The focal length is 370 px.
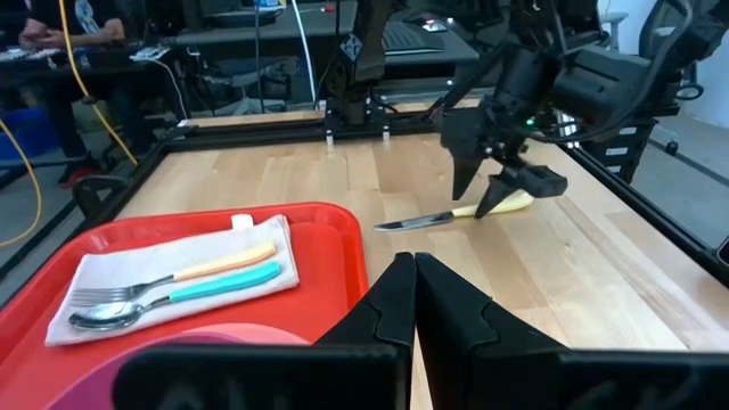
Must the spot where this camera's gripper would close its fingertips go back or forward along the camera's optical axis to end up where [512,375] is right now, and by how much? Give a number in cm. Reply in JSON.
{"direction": "back", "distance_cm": 6.7}

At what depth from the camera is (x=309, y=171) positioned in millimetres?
606

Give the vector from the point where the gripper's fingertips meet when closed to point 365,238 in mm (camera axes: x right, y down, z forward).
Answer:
(-13, 19, 350)

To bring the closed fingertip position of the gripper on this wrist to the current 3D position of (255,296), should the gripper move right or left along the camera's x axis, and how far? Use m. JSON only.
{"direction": "left", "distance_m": 0.125}

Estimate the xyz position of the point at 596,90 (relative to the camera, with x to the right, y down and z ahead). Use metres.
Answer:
(0.220, -0.113, 0.351)

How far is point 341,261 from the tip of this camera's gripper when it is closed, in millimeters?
320

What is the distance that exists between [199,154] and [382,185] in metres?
0.35

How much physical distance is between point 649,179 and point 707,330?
6.950 feet

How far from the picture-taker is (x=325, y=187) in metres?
0.56

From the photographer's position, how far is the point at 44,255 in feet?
5.43

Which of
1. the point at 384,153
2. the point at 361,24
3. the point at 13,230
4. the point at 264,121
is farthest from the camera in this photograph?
the point at 13,230

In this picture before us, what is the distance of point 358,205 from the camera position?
20.53 inches

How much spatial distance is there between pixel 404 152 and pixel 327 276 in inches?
12.53

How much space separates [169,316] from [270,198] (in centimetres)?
22.8

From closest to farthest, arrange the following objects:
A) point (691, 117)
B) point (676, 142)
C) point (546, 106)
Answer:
point (546, 106)
point (676, 142)
point (691, 117)

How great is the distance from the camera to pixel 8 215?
193.5 cm

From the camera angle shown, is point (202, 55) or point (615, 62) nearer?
point (615, 62)

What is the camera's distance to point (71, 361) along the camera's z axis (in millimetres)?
324

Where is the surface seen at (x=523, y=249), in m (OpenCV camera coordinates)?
(0.182, 0.049, 0.429)

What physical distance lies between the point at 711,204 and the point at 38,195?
3.56m

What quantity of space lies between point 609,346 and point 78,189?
2.290 feet

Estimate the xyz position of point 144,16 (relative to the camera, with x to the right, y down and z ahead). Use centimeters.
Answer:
(-133.6, -114.6, 218.0)

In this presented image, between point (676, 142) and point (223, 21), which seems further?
point (676, 142)

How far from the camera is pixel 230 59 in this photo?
938 mm

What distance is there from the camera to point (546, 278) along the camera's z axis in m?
0.39

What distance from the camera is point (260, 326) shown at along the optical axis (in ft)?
1.07

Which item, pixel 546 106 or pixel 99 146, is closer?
pixel 546 106
